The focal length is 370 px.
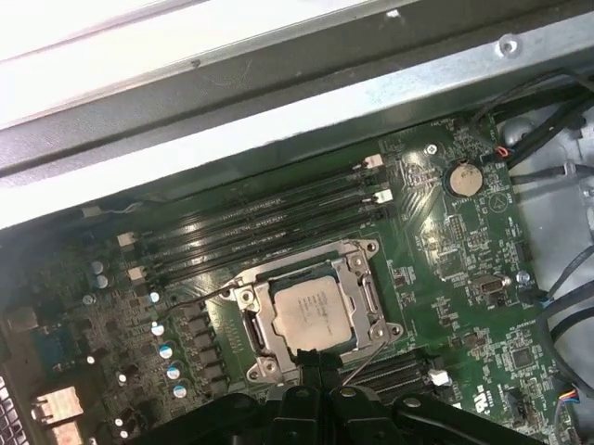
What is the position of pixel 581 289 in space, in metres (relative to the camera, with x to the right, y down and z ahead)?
(0.149, 0.033, 0.189)

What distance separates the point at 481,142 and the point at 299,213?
0.12 meters

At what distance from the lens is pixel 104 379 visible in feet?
0.76

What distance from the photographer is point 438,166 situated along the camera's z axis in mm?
229

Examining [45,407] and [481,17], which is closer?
[481,17]

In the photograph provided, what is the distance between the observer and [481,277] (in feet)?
0.77

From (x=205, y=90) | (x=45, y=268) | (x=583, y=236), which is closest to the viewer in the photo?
(x=205, y=90)

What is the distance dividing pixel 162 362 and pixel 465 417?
19.0 cm

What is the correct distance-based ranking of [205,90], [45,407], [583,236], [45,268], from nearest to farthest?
1. [205,90]
2. [45,407]
3. [45,268]
4. [583,236]

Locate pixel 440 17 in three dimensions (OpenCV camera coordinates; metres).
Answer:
(0.029, -0.043, 0.074)

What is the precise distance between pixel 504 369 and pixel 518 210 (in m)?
0.11

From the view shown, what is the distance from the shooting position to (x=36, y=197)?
76 millimetres

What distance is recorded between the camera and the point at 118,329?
0.23 metres

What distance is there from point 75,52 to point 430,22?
0.24 metres

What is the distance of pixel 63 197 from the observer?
76 mm

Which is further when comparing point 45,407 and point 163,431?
point 45,407

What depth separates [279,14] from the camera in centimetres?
24.1

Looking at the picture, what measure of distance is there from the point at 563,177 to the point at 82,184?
0.930ft

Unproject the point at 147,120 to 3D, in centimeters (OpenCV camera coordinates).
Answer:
(-3.0, -2.2, 7.4)

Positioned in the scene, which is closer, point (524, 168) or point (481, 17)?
point (481, 17)

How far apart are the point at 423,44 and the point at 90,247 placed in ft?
0.73

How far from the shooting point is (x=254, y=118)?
7.6 centimetres

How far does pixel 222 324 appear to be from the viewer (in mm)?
232
